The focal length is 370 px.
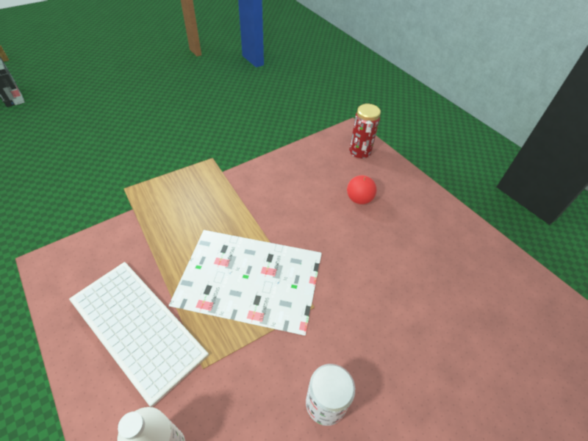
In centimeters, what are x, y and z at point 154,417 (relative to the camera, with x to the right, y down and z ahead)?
(-19.7, 27.8, 52.7)

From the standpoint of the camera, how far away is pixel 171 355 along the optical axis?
71.7 cm

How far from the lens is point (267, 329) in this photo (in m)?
0.771

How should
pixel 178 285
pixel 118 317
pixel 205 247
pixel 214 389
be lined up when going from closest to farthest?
1. pixel 214 389
2. pixel 118 317
3. pixel 178 285
4. pixel 205 247

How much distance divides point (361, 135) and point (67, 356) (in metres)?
0.873

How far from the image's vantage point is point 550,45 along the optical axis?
2.258 meters

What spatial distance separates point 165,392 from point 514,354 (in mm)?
688

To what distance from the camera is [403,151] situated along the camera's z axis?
2597mm

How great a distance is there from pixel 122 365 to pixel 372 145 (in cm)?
83.9

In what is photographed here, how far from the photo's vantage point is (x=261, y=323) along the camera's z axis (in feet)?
2.557

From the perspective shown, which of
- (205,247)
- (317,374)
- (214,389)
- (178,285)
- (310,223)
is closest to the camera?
(317,374)

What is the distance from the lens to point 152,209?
3.167 ft

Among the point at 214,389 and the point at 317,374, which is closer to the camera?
the point at 317,374

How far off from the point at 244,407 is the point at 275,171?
0.626 meters

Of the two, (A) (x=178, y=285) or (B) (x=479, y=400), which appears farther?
(A) (x=178, y=285)

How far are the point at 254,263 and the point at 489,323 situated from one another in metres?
0.531

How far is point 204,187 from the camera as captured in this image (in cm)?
102.4

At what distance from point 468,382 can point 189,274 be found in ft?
2.030

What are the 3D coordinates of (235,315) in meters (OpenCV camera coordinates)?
(-0.123, 0.201, 0.788)

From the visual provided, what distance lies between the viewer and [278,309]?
2.623ft

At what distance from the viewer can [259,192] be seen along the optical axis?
102.1 cm

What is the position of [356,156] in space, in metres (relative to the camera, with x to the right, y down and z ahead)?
(0.186, -0.191, 1.118)
